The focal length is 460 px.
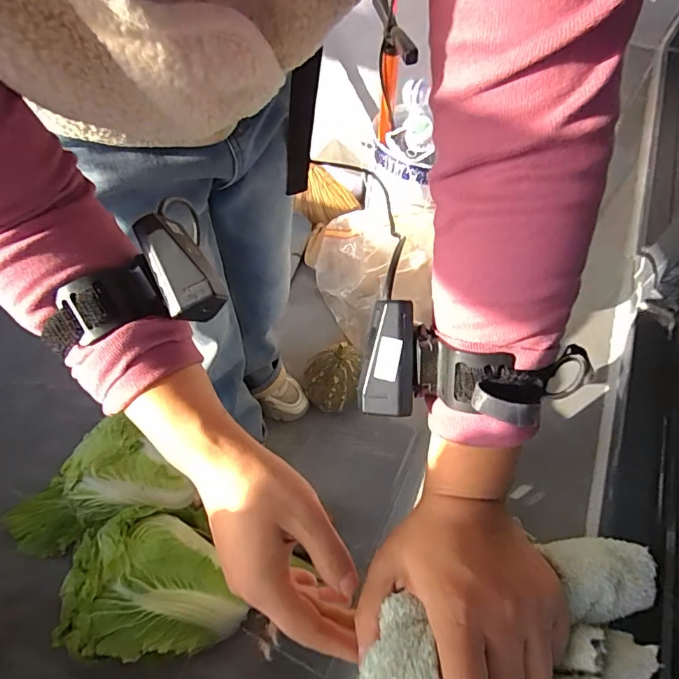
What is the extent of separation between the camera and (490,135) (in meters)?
0.206

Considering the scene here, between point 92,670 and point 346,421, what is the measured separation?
865 millimetres

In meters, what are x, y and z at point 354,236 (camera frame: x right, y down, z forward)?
(0.042, -0.290, 1.303)

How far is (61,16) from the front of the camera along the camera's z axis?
20.4 cm

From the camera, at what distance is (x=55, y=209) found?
0.268 m

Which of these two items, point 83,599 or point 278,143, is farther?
point 83,599

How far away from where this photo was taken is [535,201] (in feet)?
0.698

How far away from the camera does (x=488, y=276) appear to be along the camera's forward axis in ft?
0.762

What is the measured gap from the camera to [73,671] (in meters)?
1.064

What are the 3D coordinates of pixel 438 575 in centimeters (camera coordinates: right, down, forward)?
(5.1, 12.1, 23.9)

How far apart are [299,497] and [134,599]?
0.628m

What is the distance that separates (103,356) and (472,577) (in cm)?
23.2

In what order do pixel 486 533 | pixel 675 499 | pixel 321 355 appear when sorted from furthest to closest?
1. pixel 321 355
2. pixel 675 499
3. pixel 486 533

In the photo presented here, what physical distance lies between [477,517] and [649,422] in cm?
17.3

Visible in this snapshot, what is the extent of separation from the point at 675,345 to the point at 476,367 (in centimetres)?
25.7

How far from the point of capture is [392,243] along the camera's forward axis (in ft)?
4.052

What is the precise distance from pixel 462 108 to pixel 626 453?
0.881 feet

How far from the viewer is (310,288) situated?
136.3cm

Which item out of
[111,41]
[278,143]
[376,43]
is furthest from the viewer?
[376,43]

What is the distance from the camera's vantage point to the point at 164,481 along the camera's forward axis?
0.841 metres

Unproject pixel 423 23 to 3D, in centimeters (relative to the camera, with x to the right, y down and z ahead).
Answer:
(19.2, -72.1, 105.8)

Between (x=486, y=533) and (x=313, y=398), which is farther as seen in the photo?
(x=313, y=398)

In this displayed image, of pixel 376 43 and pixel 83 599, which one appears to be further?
pixel 376 43
